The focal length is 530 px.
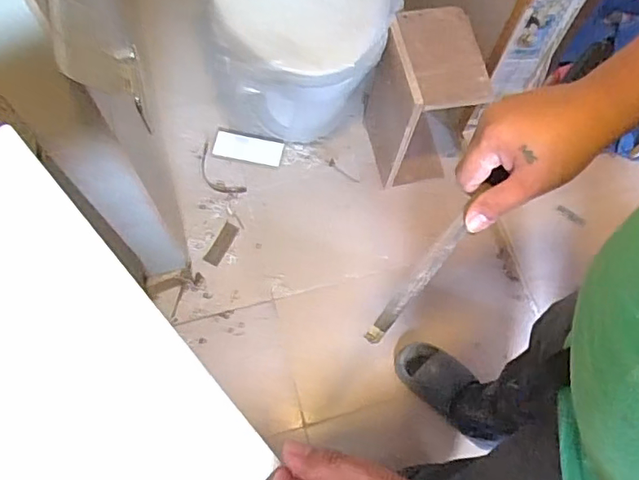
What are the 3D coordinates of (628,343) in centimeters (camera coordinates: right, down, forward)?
(16.1, 5.4, 27.5)

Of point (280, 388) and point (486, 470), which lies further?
point (280, 388)

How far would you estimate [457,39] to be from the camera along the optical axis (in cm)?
112.4

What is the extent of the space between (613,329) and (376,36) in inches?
37.64

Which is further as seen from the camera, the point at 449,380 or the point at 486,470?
the point at 449,380

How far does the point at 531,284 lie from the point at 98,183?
3.390 feet

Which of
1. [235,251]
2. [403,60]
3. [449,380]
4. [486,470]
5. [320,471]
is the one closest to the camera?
[320,471]

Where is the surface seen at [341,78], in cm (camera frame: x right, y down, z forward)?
(4.5, -32.2, 105.8)

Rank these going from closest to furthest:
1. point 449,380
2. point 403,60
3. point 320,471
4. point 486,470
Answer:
point 320,471
point 486,470
point 403,60
point 449,380

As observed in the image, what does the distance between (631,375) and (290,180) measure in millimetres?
1201

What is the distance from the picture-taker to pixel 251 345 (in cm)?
125.8

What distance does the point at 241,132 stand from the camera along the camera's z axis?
4.822 feet

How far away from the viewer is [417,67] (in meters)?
1.067

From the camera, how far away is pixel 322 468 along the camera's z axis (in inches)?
11.74

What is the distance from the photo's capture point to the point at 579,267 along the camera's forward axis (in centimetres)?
132.3

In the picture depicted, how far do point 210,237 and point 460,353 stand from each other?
68.8 centimetres

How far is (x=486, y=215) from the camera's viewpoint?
1.397ft

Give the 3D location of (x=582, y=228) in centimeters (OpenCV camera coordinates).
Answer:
(66.4, -3.0, 133.3)

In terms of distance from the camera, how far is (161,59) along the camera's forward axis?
5.180ft

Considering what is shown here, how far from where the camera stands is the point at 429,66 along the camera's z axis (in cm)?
107.4

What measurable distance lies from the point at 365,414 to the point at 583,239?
27.55 inches

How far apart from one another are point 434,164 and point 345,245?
13.46 inches

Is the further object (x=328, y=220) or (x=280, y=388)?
(x=328, y=220)
